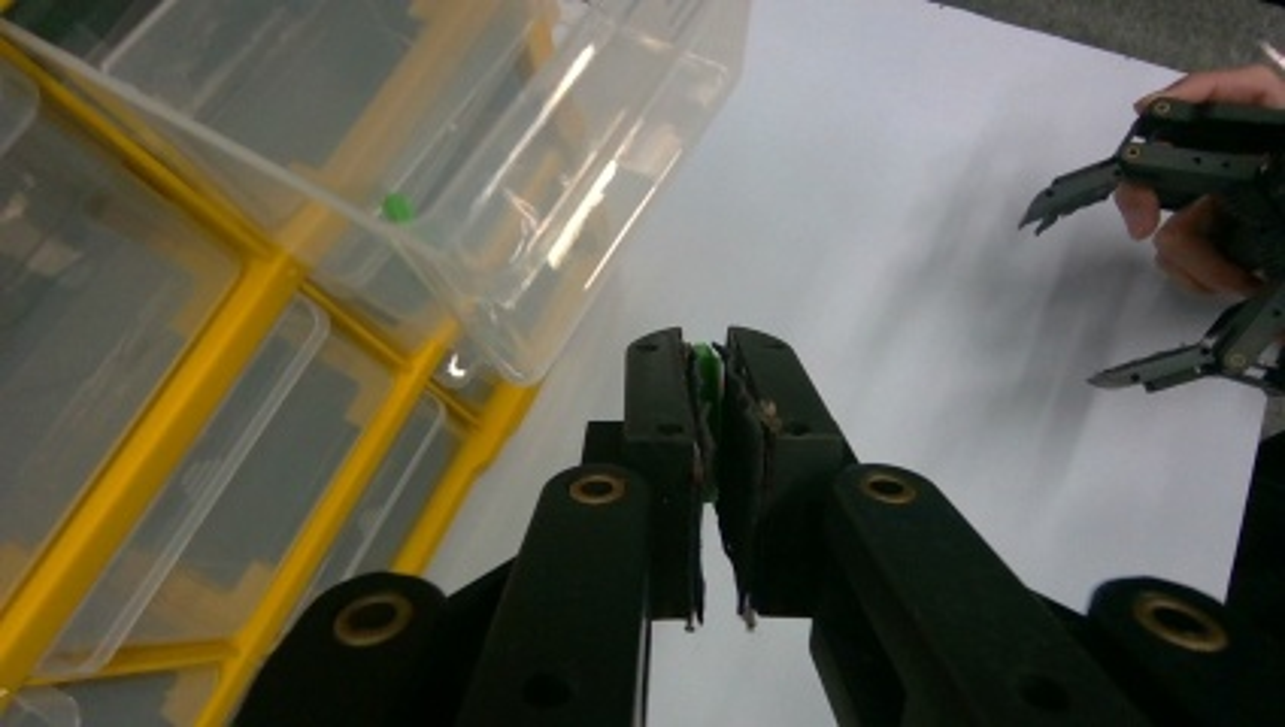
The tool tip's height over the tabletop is 26.0 centimeters.
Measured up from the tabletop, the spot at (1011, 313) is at 0.0 centimeters.
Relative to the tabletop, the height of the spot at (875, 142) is 0.0 centimeters.
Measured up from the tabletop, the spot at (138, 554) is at 19.6 centimeters.
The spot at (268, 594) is 11.9 centimeters above the tabletop.
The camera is 37.0 centimeters above the tabletop.
